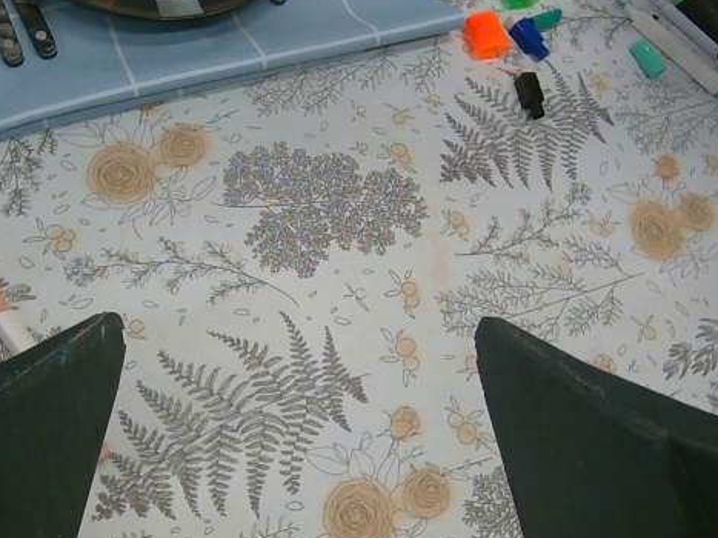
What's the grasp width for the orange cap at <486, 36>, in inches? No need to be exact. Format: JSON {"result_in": 1}
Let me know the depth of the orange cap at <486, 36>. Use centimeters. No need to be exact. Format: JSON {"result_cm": 44}
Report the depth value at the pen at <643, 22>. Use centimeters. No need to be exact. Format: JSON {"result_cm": 49}
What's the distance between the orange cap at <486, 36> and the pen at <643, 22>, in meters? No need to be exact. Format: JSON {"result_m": 0.16}
